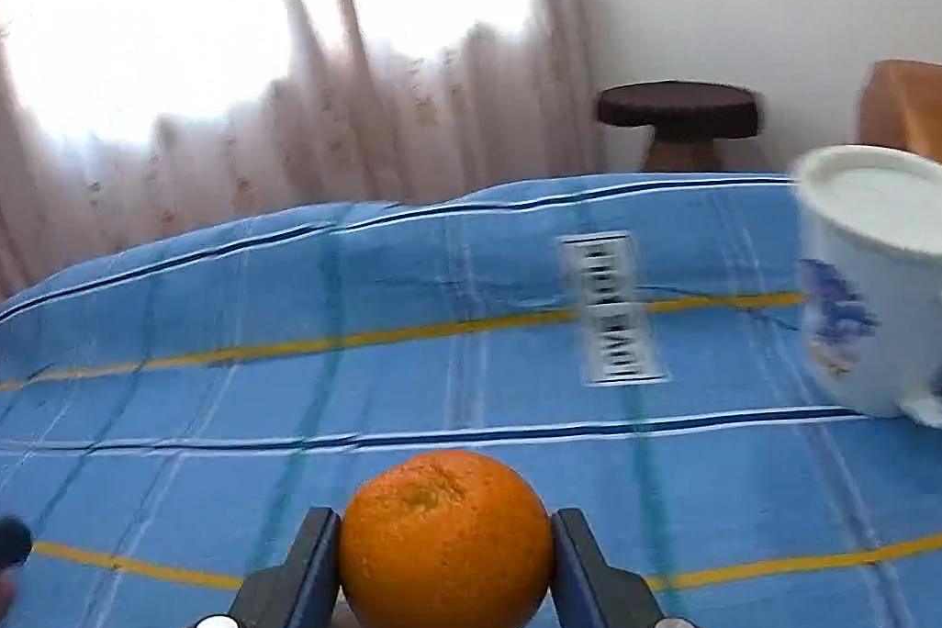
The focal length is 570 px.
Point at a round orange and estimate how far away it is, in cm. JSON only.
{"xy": [446, 538], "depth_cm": 10.1}
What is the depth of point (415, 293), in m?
0.32
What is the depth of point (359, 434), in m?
0.26
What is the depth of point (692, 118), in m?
1.55
